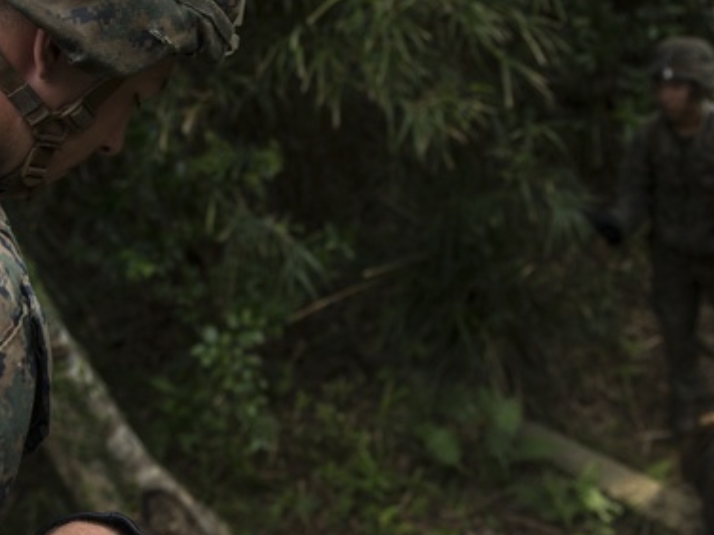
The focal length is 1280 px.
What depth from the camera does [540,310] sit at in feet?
19.4

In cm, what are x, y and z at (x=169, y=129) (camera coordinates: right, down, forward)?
(-68, -49, 459)

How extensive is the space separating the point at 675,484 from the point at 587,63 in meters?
1.89

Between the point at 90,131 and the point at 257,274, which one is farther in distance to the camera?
the point at 257,274

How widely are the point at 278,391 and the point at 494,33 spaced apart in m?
1.82

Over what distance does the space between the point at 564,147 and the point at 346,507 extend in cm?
193

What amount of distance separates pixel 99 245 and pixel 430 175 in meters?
1.53

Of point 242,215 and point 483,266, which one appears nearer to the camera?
point 242,215

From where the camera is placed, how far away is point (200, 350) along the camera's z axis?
4.66 metres

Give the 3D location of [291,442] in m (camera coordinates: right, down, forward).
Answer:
(-0.28, 0.75, 5.40)

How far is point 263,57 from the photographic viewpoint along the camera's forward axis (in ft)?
15.6

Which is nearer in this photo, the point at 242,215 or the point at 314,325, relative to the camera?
the point at 242,215

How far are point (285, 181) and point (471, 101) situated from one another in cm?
116

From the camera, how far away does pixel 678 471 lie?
18.5 feet

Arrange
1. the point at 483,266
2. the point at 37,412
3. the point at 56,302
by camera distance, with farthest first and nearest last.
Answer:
the point at 483,266 → the point at 56,302 → the point at 37,412

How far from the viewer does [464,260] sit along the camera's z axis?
18.5 feet

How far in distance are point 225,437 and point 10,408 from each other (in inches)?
149

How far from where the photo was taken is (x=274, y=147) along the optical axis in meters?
4.81

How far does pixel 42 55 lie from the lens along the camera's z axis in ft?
5.42

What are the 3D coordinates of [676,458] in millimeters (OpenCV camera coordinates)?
(1428, 857, 5751)

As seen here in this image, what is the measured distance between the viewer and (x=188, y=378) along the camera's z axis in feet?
16.8

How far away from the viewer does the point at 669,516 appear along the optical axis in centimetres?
514

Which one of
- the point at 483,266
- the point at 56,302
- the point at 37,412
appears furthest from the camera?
the point at 483,266
